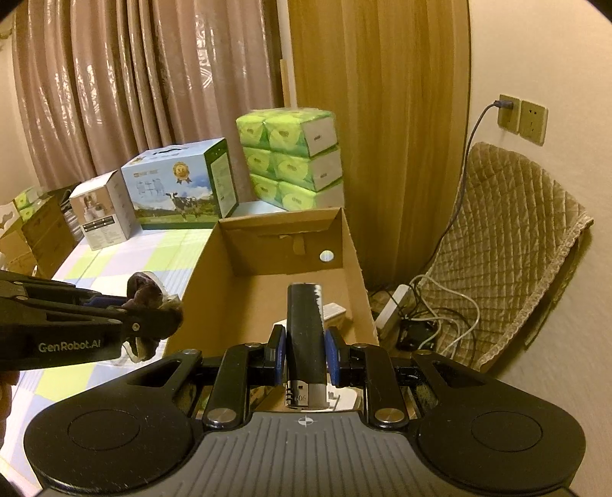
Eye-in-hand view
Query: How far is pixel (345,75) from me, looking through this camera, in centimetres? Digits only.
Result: 60.6
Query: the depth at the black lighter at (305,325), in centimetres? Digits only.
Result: 14.9
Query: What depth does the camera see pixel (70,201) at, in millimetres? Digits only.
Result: 590
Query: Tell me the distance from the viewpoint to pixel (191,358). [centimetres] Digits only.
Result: 8.5
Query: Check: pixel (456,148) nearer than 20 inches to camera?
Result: No
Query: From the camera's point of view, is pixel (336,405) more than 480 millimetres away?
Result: No
